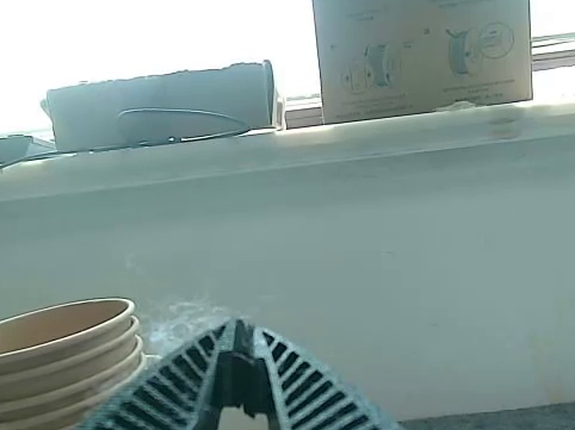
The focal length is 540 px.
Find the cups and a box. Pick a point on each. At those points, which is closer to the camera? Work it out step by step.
Cups: pixel (41, 374), depth ~ 18.6 cm
Box: pixel (416, 27), depth ~ 46.9 cm
Depths: 18.6 < 46.9
Answer: cups
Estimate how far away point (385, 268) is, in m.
0.474
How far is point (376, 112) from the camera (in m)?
0.491
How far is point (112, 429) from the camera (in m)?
0.092
